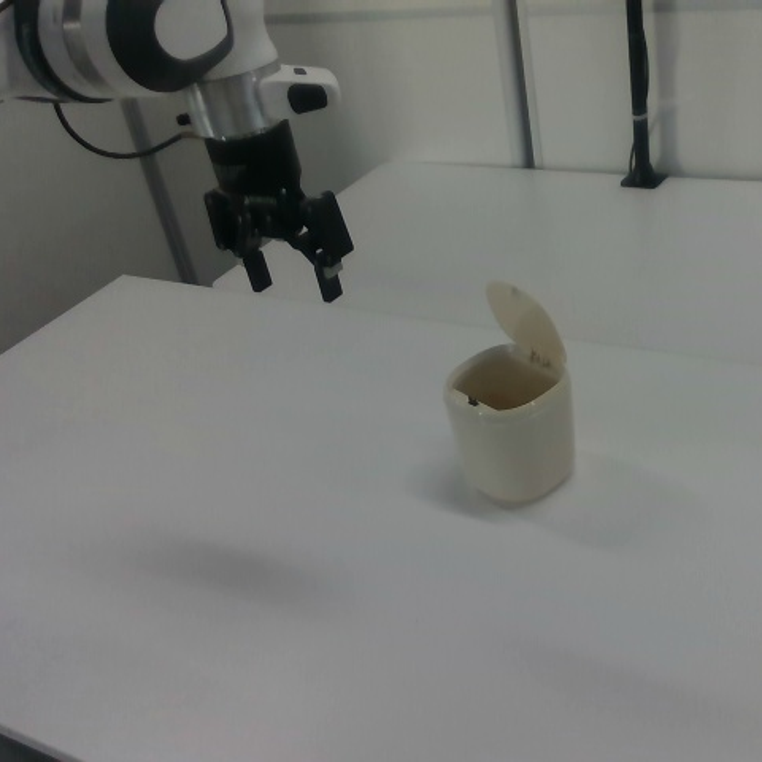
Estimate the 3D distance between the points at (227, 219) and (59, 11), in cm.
25.9
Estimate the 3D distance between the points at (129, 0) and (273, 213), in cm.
23.0
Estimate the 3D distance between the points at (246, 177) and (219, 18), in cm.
14.1
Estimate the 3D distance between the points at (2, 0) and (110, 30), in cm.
11.6
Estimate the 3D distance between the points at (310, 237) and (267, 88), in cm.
13.9
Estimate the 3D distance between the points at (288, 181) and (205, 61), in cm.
14.0
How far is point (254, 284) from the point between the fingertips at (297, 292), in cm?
4.6
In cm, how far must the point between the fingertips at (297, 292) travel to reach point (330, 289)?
5.5
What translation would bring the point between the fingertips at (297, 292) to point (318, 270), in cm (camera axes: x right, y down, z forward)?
3.0, -1.6, -4.9
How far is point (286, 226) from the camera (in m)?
0.873
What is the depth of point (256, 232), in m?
0.904
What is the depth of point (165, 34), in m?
0.700
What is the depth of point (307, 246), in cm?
87.7
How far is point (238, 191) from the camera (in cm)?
84.7
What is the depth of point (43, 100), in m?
0.776
